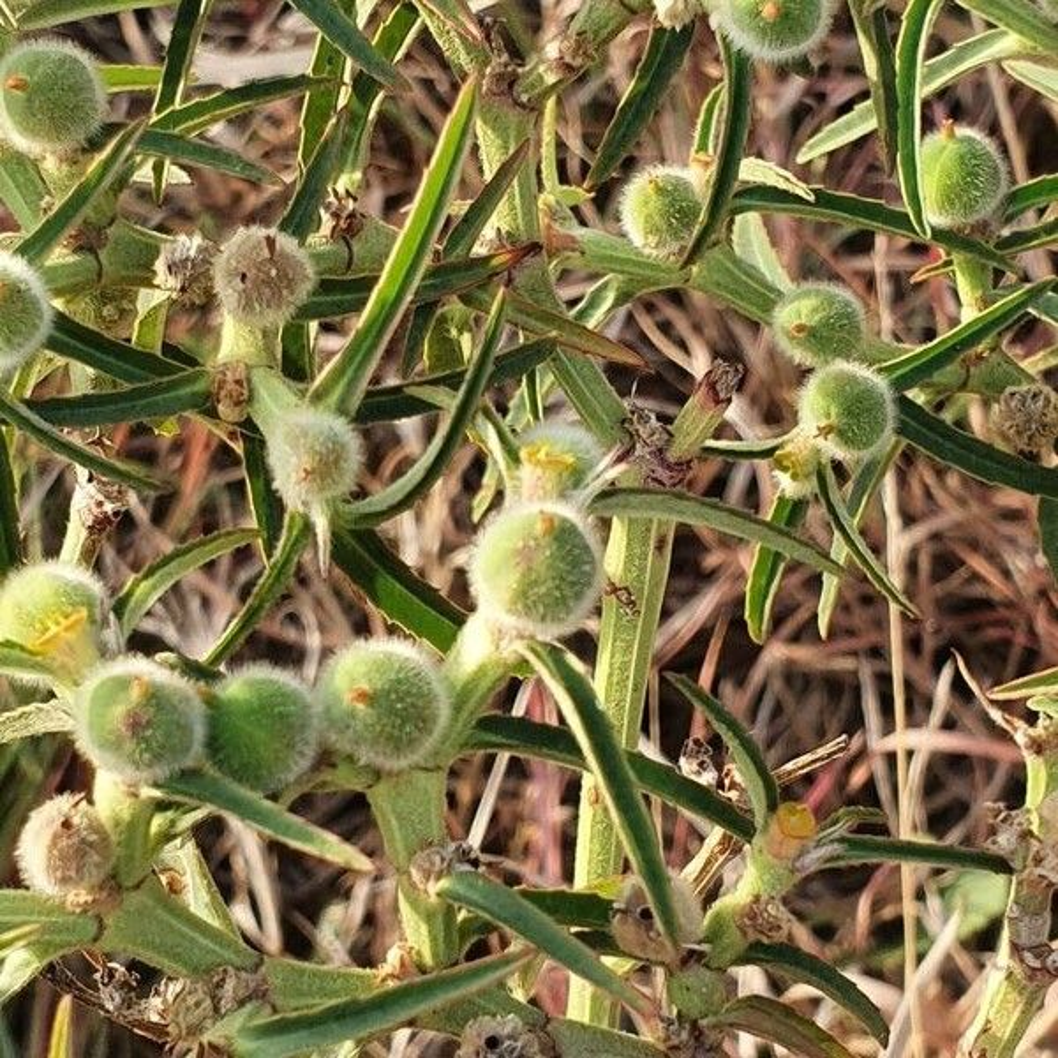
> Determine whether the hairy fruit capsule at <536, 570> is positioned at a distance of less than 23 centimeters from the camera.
yes
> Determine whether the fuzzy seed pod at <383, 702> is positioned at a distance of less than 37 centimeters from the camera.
yes
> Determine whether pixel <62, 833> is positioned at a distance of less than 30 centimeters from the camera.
yes
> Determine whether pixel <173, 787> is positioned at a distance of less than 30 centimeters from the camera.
yes
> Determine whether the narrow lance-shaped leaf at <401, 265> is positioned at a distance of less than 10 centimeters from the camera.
no
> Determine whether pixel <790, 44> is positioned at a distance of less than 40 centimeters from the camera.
yes
